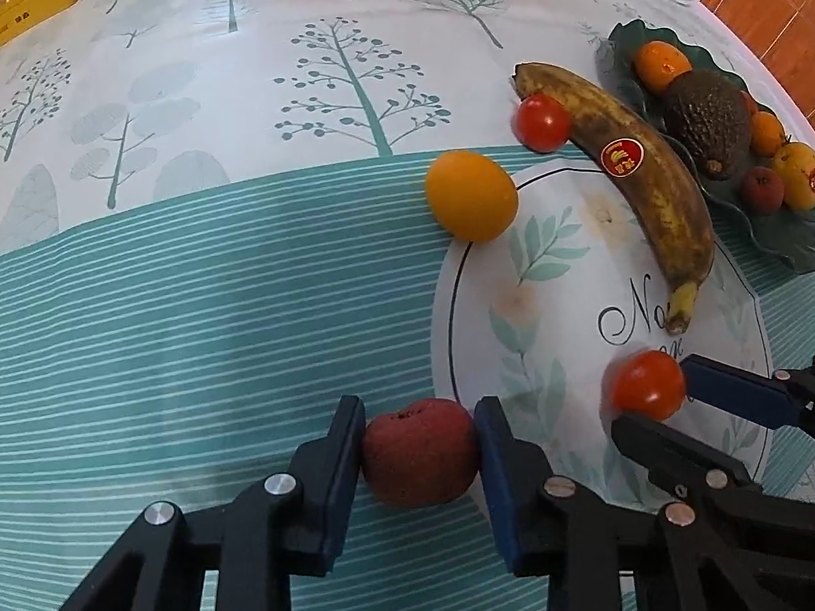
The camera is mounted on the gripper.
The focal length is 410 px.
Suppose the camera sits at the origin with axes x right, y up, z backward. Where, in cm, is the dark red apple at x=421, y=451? [0.2, -3.6, -9.6]
